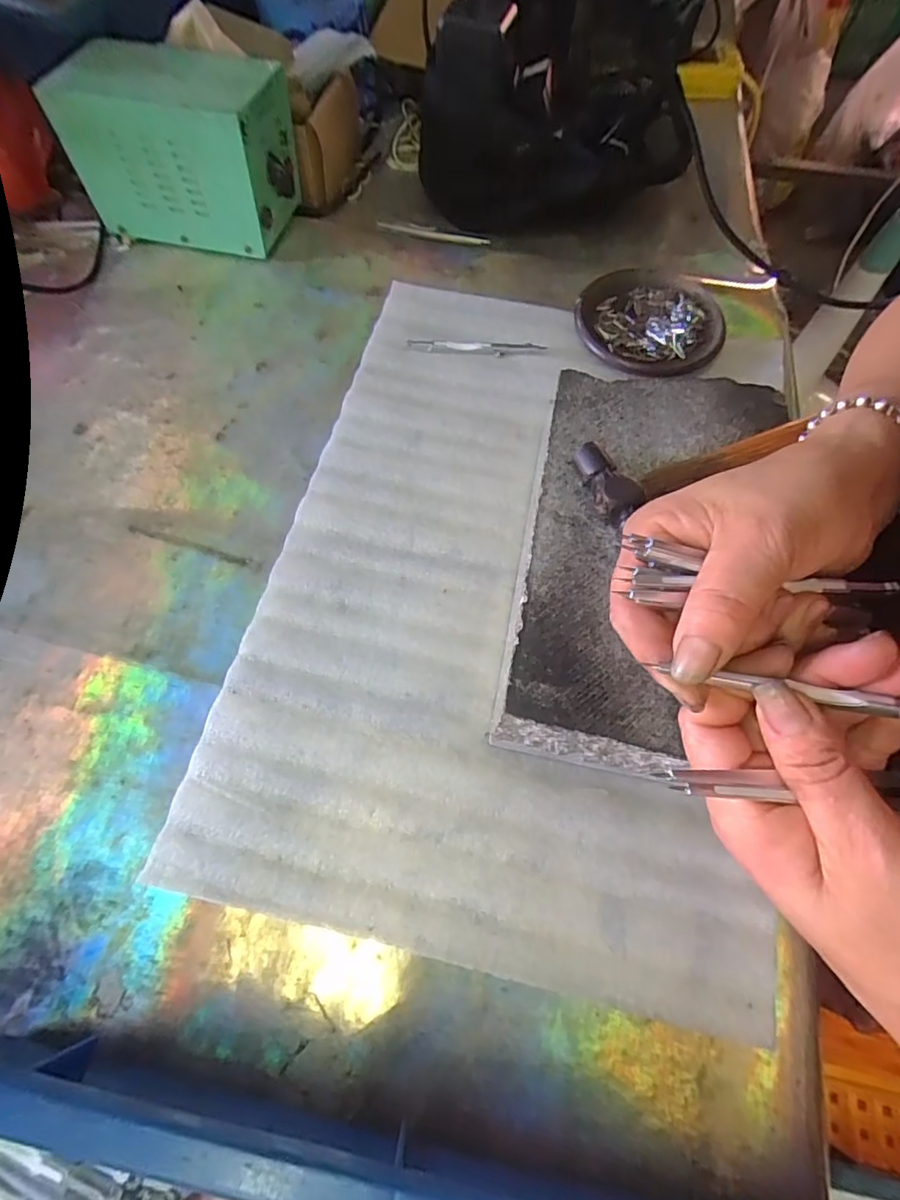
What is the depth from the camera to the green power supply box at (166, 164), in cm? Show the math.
Opposite edges: (34, 93), (288, 93)
Actual size across the line of sight ~ 21.6 cm
Size in pixels = 288 - 34 = 254 px
Focal length ~ 520 px
Depth = focal length * actual size / size in pixels = 520 * 21.6 / 254 = 44.2 cm
